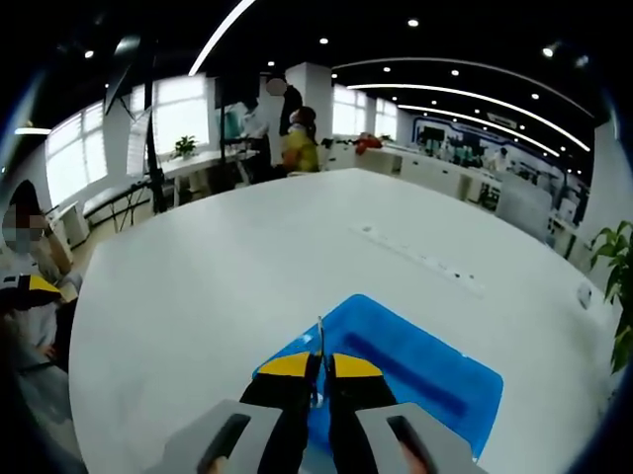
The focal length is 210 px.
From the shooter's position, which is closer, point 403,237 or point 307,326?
point 307,326

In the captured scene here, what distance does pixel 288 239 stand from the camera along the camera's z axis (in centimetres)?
37.7

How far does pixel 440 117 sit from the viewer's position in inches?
163.36

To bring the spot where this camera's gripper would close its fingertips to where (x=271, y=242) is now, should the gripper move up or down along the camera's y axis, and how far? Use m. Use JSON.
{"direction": "up", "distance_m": 0.080}

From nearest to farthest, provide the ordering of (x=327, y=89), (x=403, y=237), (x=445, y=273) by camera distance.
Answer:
(x=445, y=273) → (x=403, y=237) → (x=327, y=89)

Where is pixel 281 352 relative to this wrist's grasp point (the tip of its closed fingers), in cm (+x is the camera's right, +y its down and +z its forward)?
(-3.2, 1.2, 1.5)

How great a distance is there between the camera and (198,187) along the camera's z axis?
2515 millimetres

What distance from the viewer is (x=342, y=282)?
0.283 metres

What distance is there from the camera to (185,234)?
0.388 m

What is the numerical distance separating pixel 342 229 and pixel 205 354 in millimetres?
331

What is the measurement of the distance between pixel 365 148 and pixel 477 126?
3.744 meters

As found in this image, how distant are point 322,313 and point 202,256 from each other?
0.767ft

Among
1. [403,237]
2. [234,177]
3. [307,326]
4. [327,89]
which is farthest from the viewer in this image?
[327,89]

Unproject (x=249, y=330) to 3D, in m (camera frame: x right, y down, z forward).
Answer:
(-0.076, 0.085, 0.210)

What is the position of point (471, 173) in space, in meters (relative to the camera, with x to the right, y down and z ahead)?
(1.768, -0.926, 1.837)

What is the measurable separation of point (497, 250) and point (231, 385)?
0.583m

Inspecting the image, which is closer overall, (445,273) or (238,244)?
(445,273)

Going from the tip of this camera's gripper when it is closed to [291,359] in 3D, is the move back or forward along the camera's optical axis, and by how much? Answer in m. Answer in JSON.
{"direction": "back", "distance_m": 0.033}

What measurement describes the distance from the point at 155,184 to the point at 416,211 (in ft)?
2.887

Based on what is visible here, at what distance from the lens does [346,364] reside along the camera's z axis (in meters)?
0.087

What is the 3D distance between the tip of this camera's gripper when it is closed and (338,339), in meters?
0.070

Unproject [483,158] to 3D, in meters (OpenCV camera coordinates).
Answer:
(3.819, -2.200, 3.393)

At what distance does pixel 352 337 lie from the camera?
0.198 meters

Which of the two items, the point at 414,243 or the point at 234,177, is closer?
the point at 414,243

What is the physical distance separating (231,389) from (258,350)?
0.052 m

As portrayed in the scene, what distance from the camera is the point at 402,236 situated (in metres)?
0.405

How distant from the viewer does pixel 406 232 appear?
42.1 centimetres
